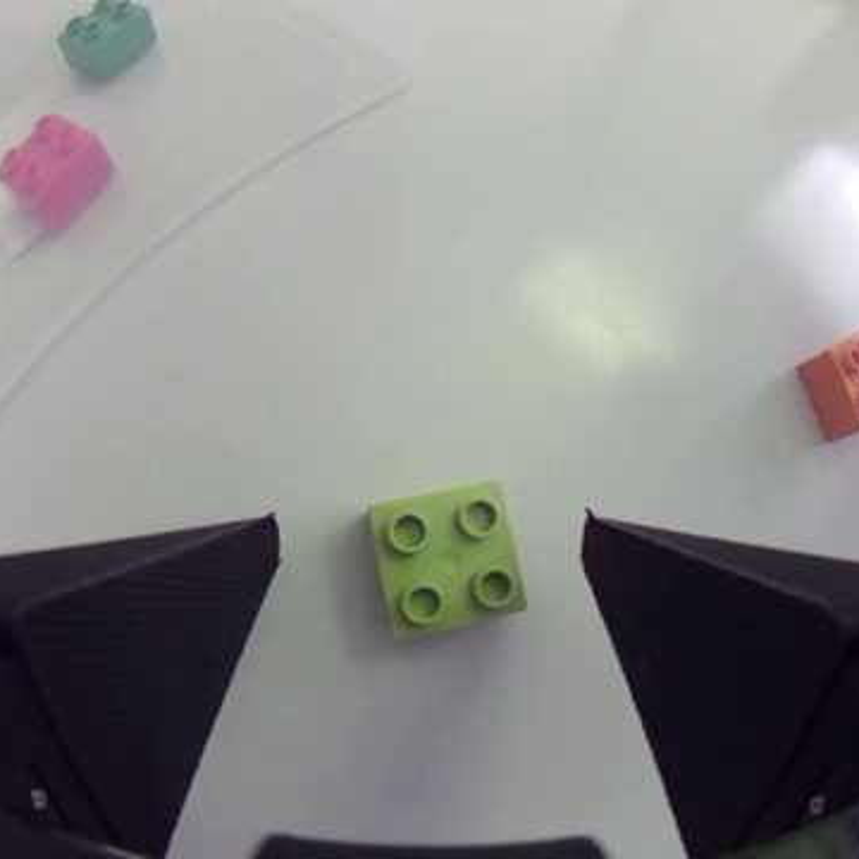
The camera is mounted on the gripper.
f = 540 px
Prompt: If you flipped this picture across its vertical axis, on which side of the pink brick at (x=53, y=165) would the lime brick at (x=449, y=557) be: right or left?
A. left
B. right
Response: A.

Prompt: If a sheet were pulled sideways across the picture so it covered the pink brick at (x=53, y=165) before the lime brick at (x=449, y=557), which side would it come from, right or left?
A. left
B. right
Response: A.

